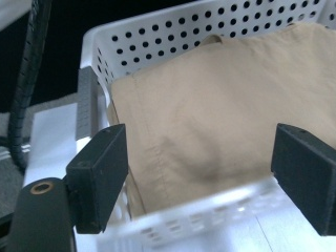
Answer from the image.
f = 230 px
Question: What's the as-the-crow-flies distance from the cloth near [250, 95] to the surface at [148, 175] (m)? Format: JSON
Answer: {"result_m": 0.123}

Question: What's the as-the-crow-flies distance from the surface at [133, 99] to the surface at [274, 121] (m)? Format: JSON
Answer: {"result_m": 0.139}

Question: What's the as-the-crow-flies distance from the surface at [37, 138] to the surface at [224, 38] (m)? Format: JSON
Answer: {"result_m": 0.242}

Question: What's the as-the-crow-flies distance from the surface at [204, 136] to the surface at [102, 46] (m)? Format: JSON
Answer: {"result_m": 0.150}

